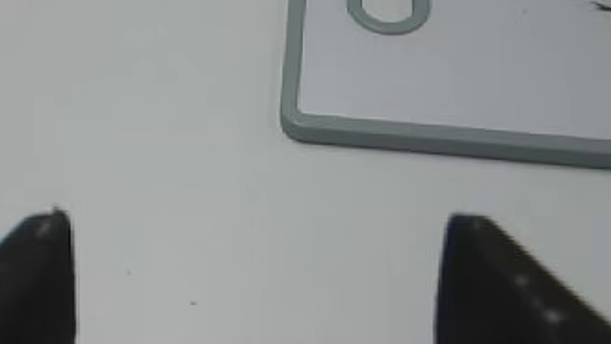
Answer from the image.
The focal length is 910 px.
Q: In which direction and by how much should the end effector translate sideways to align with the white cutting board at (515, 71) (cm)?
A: 12.2 cm to the right
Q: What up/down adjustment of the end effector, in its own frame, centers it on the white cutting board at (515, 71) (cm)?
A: 8.7 cm down
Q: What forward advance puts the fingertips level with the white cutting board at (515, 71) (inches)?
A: 11.2 in
